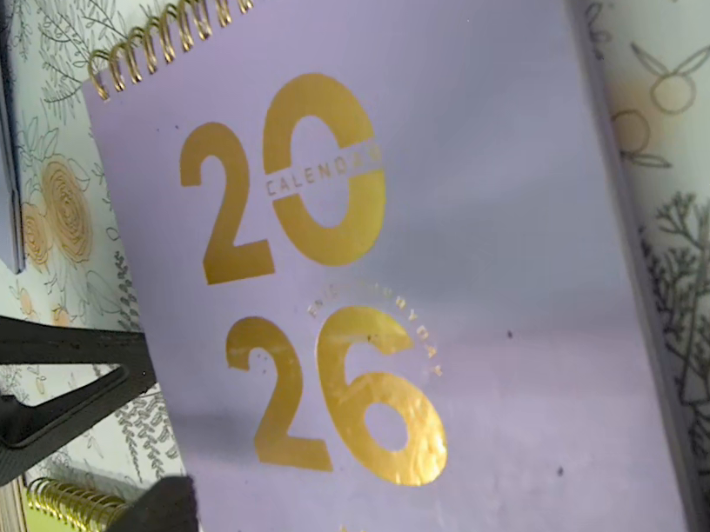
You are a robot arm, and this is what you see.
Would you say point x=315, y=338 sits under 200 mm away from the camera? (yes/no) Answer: yes
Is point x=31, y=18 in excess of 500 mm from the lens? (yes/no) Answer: no
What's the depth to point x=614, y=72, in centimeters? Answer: about 8.5 cm
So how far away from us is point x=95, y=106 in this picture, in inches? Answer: about 7.5 in
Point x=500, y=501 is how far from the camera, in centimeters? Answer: about 11.9 cm
